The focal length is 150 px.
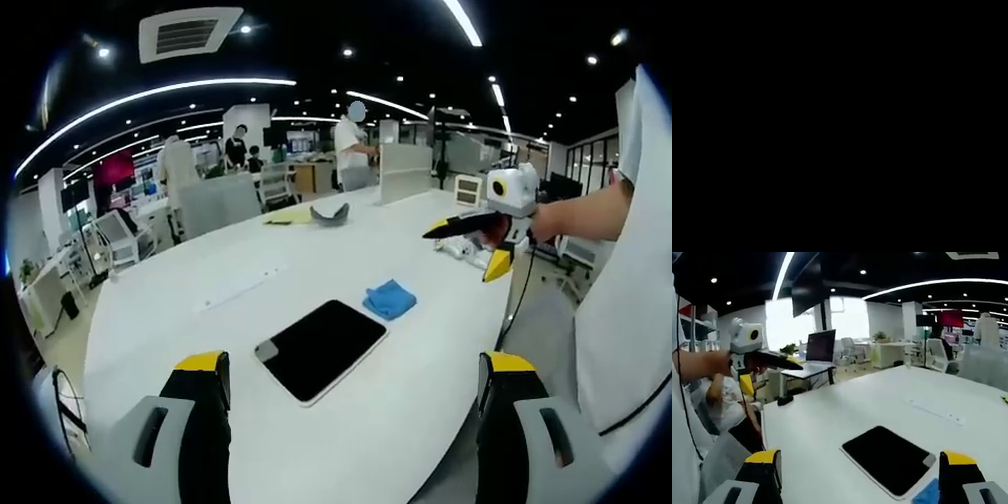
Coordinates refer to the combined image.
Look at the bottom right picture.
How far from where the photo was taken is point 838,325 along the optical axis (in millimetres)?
5094

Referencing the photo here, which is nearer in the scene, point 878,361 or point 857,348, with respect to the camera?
point 878,361

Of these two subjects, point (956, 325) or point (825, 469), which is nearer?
point (825, 469)

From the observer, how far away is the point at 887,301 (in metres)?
5.569

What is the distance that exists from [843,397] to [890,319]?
20.510 feet

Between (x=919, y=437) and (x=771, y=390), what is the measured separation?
8.910ft

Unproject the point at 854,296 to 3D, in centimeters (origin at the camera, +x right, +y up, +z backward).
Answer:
(51.7, 330.1, -517.8)

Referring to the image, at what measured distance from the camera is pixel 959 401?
1.649 ft

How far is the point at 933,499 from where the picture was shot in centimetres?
16.1

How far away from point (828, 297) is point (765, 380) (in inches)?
146.78

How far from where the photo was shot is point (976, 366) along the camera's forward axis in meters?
0.707

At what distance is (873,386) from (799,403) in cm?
42.5

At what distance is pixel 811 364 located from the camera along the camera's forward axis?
1078 mm

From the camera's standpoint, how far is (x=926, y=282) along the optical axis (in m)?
2.823

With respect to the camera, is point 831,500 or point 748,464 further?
point 831,500

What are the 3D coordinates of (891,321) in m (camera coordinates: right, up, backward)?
(2.298, 2.599, -5.970)

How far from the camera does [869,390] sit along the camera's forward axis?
2.570 feet
